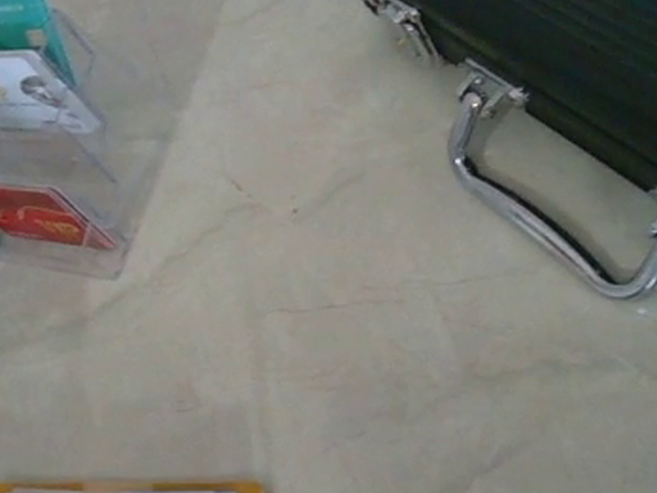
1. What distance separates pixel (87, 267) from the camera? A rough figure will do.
40 centimetres
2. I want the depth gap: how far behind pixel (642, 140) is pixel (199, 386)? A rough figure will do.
10 centimetres
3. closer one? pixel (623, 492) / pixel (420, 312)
pixel (623, 492)
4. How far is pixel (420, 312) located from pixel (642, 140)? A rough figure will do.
11 centimetres
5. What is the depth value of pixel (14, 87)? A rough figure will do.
35 centimetres
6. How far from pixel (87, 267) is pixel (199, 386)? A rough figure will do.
11 centimetres
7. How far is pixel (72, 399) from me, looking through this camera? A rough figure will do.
38 centimetres
